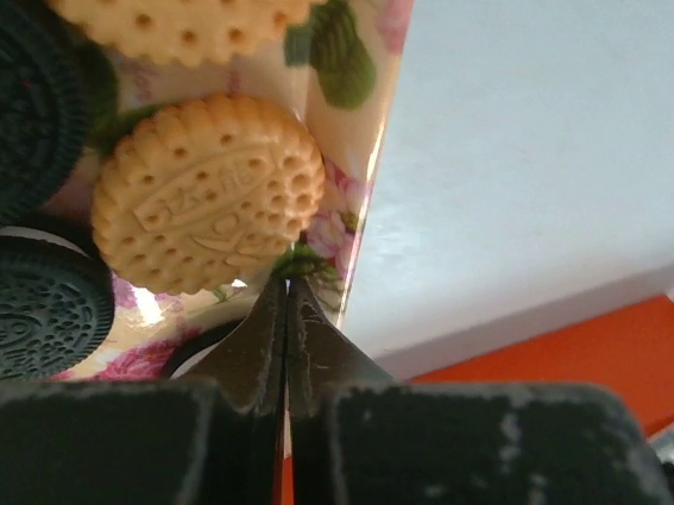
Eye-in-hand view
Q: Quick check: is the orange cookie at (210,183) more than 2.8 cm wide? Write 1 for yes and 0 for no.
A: 1
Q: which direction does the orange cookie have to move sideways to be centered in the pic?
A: right
